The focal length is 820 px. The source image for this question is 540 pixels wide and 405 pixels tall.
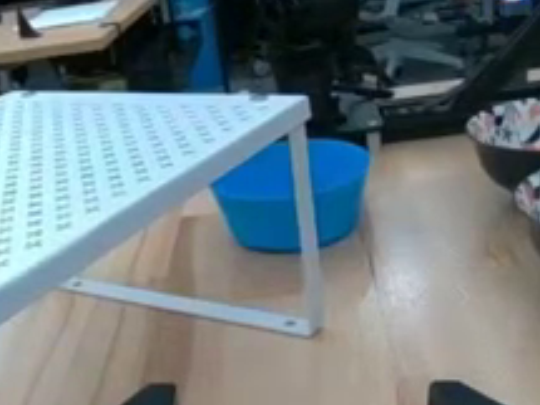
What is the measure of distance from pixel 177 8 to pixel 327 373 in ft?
10.079

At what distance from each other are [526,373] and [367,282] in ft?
0.433

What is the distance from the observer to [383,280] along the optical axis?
20.34 inches

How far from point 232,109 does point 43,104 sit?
0.136m

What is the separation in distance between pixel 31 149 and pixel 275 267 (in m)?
0.202

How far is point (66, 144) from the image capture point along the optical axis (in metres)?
0.400

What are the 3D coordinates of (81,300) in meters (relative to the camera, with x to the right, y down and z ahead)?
(-0.127, 0.067, 0.541)

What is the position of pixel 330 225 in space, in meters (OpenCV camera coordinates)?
(0.041, 0.017, 0.564)

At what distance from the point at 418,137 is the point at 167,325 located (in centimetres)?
35.9

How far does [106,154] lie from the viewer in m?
0.376

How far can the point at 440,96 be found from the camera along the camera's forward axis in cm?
77.6

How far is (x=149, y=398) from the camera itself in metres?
0.097

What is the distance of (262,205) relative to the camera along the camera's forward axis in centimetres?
55.2

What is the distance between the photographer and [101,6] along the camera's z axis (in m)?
2.334

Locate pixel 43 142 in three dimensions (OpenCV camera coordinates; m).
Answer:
(-0.114, -0.030, 0.411)

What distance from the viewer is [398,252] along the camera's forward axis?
1.801 ft

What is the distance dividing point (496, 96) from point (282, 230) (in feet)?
1.001

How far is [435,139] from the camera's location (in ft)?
2.472
